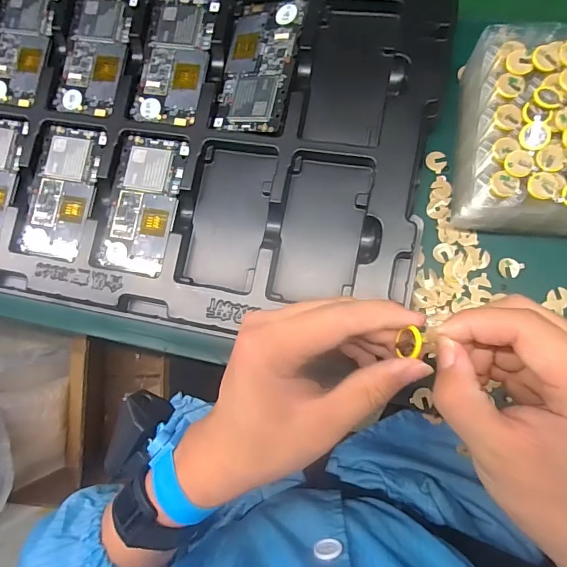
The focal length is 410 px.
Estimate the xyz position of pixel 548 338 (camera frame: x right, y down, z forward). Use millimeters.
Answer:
(121, 25, 190)

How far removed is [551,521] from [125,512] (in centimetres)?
24.0

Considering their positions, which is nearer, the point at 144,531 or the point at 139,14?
the point at 144,531

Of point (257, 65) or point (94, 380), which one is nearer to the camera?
point (257, 65)

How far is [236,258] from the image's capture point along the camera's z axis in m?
0.36

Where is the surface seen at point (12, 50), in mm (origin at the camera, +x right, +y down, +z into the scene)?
(-274, -235, 411)

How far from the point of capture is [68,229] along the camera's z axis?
0.38 metres

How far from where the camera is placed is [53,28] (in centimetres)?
40.6

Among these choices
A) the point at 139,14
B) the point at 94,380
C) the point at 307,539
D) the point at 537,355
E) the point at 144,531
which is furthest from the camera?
the point at 94,380

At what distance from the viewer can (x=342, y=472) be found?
44.0 centimetres

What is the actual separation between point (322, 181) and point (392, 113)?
0.265 ft

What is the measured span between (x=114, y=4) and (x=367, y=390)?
0.43 metres

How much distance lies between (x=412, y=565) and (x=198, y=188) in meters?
0.34

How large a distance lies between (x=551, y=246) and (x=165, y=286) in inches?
13.10

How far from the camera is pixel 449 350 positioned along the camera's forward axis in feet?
0.71

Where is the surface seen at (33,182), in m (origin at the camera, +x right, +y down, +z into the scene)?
(-0.242, -0.098, 0.394)

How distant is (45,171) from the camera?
394 millimetres

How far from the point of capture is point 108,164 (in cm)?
38.4

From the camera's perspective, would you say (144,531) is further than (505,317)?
Yes

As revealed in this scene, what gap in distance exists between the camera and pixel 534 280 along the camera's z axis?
351 millimetres

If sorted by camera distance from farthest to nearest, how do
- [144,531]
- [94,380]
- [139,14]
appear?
[94,380]
[139,14]
[144,531]

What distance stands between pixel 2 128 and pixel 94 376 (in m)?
0.63

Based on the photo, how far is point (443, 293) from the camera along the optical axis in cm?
35.8
